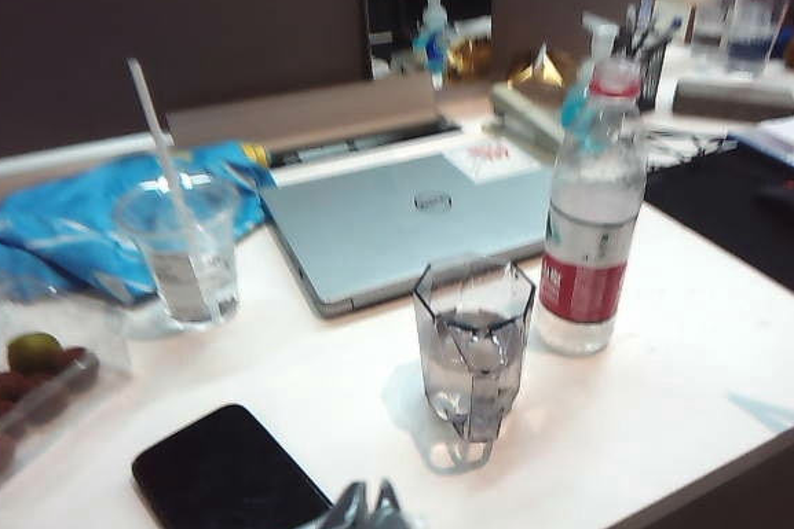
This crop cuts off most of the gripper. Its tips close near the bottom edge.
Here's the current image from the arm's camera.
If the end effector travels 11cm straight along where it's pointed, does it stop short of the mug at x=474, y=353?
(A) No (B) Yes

(B) Yes

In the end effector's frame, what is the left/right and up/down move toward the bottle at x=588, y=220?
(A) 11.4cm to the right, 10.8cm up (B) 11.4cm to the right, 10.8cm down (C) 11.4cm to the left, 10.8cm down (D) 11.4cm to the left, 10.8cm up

(B) 11.4cm to the right, 10.8cm down

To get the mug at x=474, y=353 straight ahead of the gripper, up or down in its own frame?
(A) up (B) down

(B) down

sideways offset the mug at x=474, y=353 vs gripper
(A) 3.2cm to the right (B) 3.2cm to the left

(A) 3.2cm to the right

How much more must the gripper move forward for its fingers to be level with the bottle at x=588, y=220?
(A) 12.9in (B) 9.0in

(A) 12.9in

